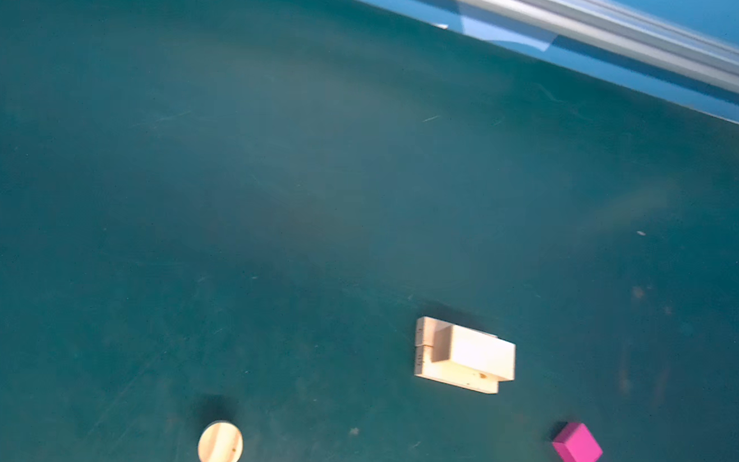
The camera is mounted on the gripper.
Which is nearer in depth, the spot at (74, 390) or the spot at (329, 90)? The spot at (74, 390)
Okay, the spot at (565, 388) versus the spot at (367, 42): which one's closer to the camera? The spot at (565, 388)
the depth at the spot at (316, 74) (centimeters)? 42 cm
camera to the spot at (505, 134) distance pls
Give it in centimeters. 50 cm
What's the distance to the spot at (293, 432) from the camera position (centimeters)? 28 cm
Give an estimate of the distance between the spot at (329, 90) and the spot at (74, 390). Give it in centimeters. 35 cm
